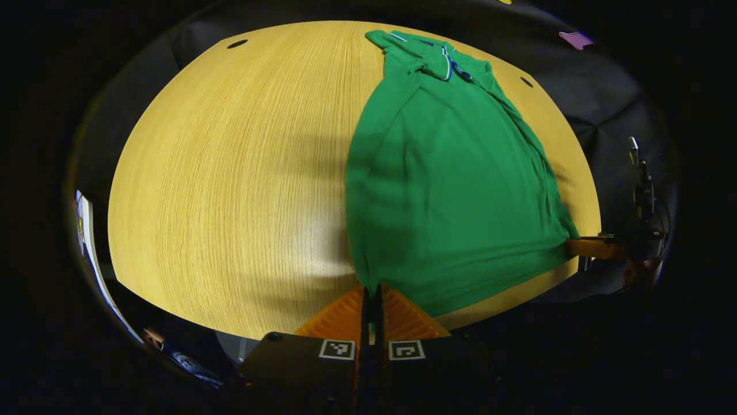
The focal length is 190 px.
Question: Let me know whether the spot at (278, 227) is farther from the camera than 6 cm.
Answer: yes

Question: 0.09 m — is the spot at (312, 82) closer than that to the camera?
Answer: no

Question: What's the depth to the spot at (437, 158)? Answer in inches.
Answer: 6.6 in

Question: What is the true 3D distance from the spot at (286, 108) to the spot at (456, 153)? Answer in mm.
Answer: 192 mm

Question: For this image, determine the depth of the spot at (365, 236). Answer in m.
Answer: 0.151 m

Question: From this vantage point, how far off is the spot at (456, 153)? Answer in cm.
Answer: 17.4 cm

